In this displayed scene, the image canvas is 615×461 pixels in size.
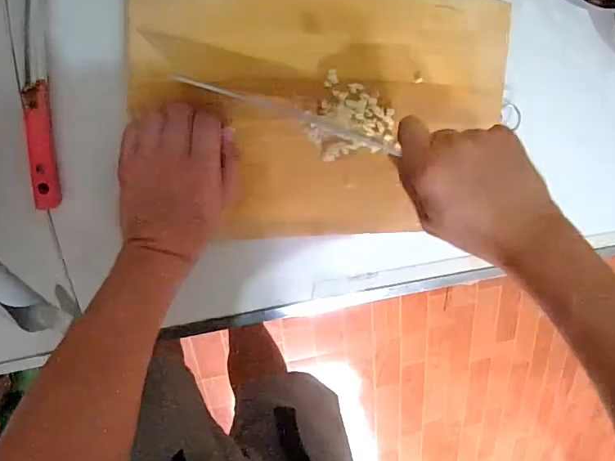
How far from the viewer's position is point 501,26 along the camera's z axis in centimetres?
42.9

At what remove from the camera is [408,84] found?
434mm

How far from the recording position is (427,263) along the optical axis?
546 mm

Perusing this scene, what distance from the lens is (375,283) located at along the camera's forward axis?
52.6cm

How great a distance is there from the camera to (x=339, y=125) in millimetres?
435

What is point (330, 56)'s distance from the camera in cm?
41.3

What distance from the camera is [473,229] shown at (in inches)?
12.85

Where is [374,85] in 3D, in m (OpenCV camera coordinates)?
(0.056, -0.129, 0.429)

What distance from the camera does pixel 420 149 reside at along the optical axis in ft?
1.104

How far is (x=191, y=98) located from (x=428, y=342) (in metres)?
1.293

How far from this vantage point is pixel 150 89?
37.4cm

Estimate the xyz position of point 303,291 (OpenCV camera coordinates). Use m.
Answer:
(-0.004, 0.062, 0.511)

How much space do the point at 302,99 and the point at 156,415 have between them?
47.2 centimetres

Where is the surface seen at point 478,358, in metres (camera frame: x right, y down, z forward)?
(0.565, 0.412, 1.556)
